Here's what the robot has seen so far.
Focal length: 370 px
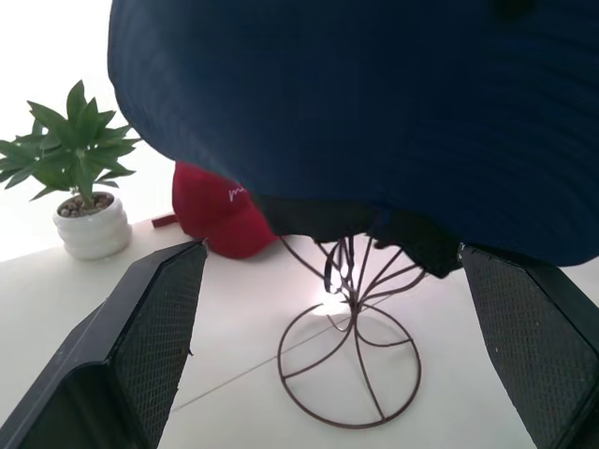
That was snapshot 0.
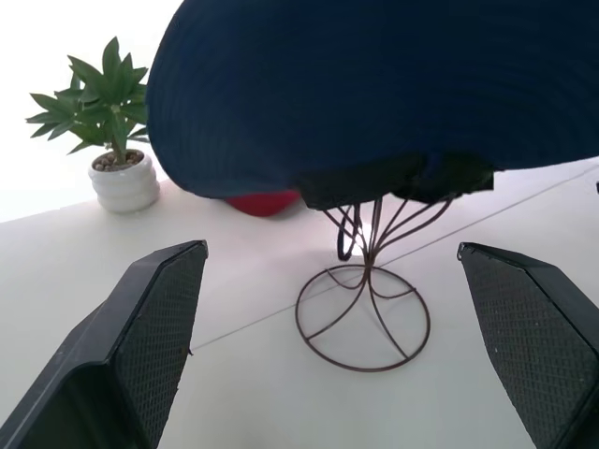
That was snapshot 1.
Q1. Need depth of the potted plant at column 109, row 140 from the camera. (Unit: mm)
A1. The potted plant at column 109, row 140 lies at roughly 547 mm from the camera.

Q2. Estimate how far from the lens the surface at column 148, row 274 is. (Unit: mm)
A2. The surface at column 148, row 274 is at a depth of 75 mm.

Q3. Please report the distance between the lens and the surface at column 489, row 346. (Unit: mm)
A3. Along the camera's viewing axis, the surface at column 489, row 346 is 90 mm out.

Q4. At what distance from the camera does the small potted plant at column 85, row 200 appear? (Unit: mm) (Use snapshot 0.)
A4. The camera is separated from the small potted plant at column 85, row 200 by 554 mm.

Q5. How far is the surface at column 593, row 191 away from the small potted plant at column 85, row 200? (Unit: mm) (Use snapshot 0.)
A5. The straight-line distance between the surface at column 593, row 191 and the small potted plant at column 85, row 200 is 615 mm.

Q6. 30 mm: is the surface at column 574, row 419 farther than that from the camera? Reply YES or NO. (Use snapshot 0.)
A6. YES

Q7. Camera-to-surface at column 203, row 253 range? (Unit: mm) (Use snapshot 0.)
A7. The surface at column 203, row 253 lies at roughly 100 mm from the camera.

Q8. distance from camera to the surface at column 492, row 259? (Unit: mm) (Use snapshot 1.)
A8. In camera coordinates, the surface at column 492, row 259 has a depth of 89 mm.

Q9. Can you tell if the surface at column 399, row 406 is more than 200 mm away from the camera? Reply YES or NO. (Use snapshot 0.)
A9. YES

